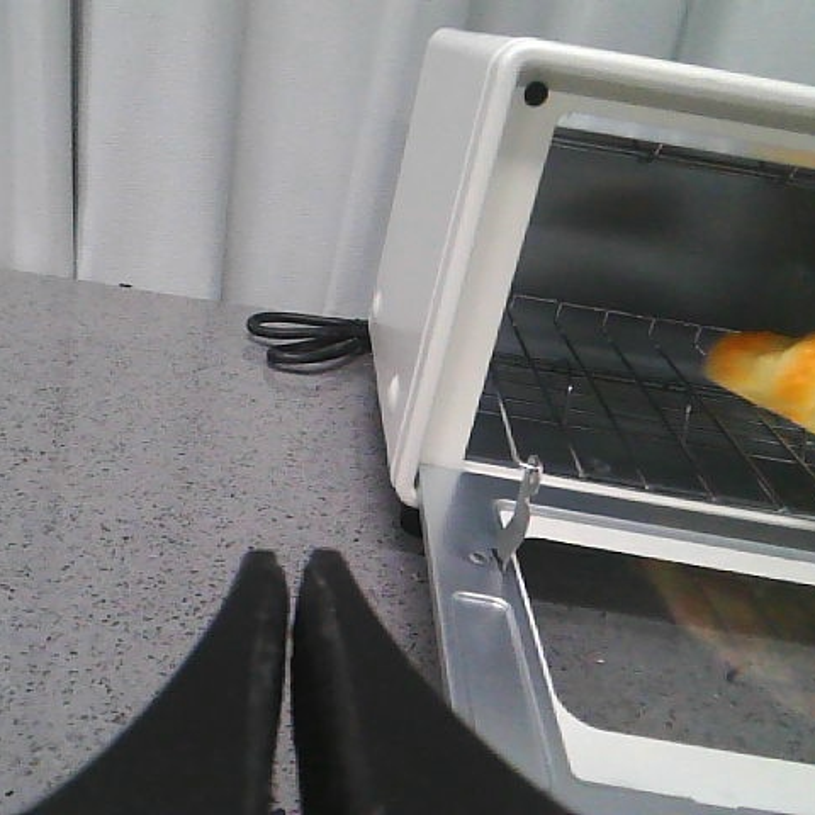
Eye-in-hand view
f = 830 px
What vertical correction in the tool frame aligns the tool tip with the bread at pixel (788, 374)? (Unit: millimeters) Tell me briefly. It's 47 mm down.
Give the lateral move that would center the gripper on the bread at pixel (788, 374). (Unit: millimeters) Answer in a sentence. The left-right offset of the bread at pixel (788, 374) with respect to the end effector is 201 mm right.
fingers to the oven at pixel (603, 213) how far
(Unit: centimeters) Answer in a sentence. The oven at pixel (603, 213) is located 43.5 cm from the end effector's fingertips.
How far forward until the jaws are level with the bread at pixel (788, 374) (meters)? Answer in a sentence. The fingertips would draw level with the bread at pixel (788, 374) after a forward move of 0.218 m.
